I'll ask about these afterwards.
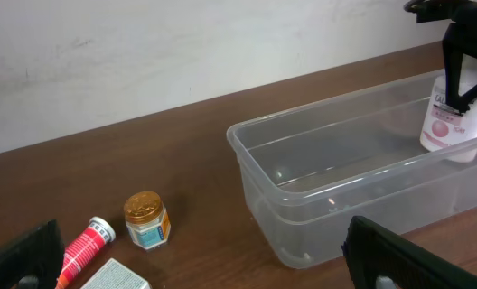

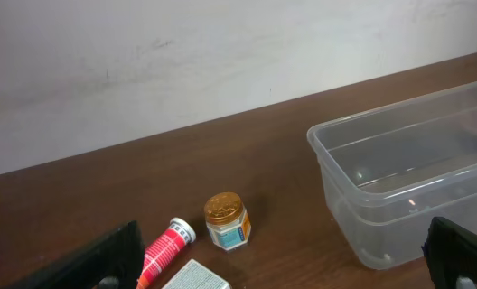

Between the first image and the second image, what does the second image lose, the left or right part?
right
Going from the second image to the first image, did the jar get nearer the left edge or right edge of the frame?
left edge
